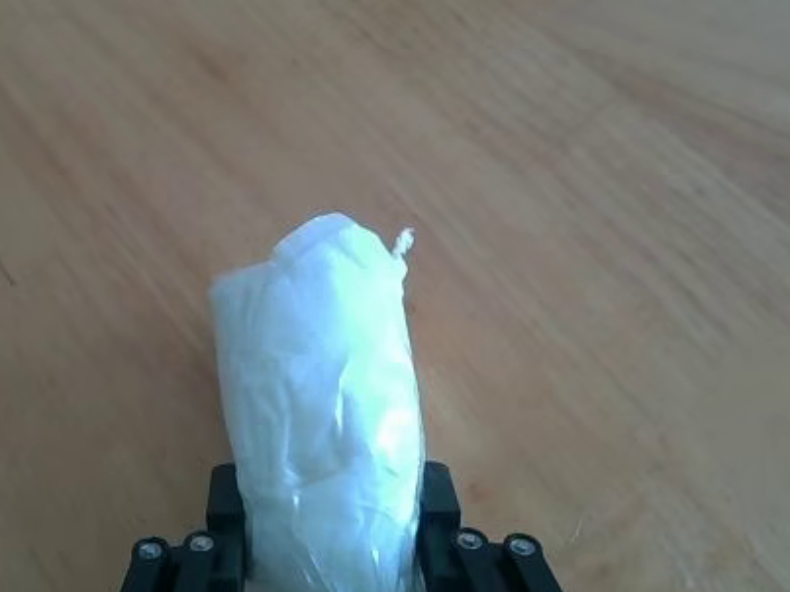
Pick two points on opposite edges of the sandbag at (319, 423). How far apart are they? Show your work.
Actual size ≈ 4.0 cm
Opposite edges: (225, 429), (421, 418)
Size in the image = sqrt((421 - 225)^2 + (429 - 418)^2) = 196 px
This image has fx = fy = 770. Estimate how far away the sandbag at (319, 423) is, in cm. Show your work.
Distance from the camera = focal length * actual size / size in the image = 770 * 4.0 / 196 = 15.7 cm
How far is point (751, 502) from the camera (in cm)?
18.3
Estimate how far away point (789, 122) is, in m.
0.223
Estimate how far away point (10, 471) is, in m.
0.209
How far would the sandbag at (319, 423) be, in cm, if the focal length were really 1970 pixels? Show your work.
Distance from the camera = focal length * actual size / size in the image = 1970 * 4.0 / 196 = 40.2 cm
